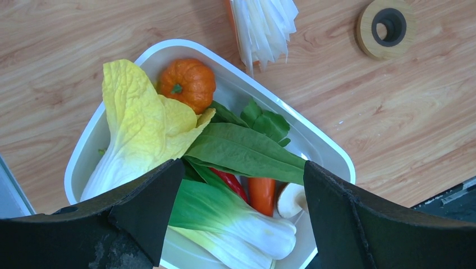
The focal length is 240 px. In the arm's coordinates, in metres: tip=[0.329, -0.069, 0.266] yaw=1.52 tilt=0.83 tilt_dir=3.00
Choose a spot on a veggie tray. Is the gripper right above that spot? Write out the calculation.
Veggie tray: at (186, 109)
Going straight down, the gripper lands at: (226, 140)
Gap right in the picture ≈ -0.049 m
Gap up in the picture ≈ 0.039 m
Picture right, in the arm's axes = (cos(yaw), sin(yaw)) = (cos(1.52), sin(1.52)) = (0.051, 0.999)
Picture up, in the arm's axes = (-sin(yaw), cos(yaw)) = (-0.999, 0.051)
Move = gap right × picture right + gap up × picture up = -0.049 × (0.051, 0.999) + 0.039 × (-0.999, 0.051) = (-0.041, -0.047) m
Target = tip + move = (0.329, -0.069) + (-0.041, -0.047) = (0.288, -0.116) m
Length of the move = √((-0.041)² + (-0.047)²) = 0.062 m
Lined up (within 0.02 m)? 0.062 ≥ 0.02, so no
